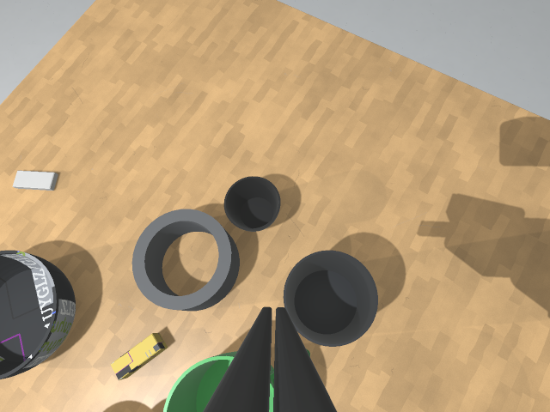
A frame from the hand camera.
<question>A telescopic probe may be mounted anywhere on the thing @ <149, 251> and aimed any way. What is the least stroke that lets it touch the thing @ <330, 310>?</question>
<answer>6.0 centimetres</answer>
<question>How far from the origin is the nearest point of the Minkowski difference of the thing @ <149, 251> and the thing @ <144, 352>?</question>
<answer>3.0 centimetres</answer>
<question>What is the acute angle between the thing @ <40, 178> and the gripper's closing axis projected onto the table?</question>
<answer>3 degrees</answer>
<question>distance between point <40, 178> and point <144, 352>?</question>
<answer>25.5 centimetres</answer>
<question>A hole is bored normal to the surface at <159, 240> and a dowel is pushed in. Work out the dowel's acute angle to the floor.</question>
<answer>0 degrees</answer>
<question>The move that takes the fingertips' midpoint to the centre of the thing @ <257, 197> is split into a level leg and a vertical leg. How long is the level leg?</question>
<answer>12.8 centimetres</answer>
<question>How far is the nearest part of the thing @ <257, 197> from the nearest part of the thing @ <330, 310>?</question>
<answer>5.5 centimetres</answer>
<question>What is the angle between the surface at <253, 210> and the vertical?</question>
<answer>90 degrees</answer>
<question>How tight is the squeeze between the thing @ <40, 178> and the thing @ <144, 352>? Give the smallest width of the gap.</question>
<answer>22.3 centimetres</answer>
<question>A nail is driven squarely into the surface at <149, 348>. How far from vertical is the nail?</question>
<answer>0 degrees</answer>
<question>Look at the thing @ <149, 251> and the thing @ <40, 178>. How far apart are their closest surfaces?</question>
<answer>15.6 centimetres</answer>
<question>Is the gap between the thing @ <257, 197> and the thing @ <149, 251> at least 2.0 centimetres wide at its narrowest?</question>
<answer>no</answer>
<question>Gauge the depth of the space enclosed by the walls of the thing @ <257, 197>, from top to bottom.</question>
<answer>3.9 centimetres</answer>
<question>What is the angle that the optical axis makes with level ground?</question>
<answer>72 degrees</answer>
